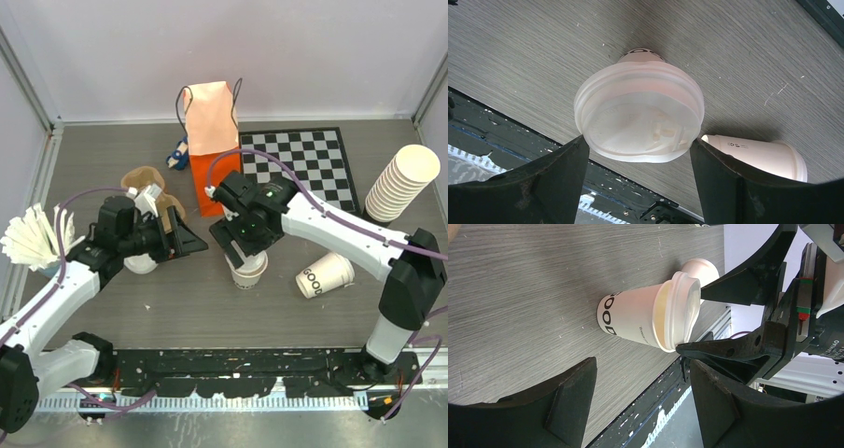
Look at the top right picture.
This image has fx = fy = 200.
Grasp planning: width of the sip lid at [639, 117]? I'd estimate 8.1 cm.
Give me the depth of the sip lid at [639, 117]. Roughly 12.5 cm.
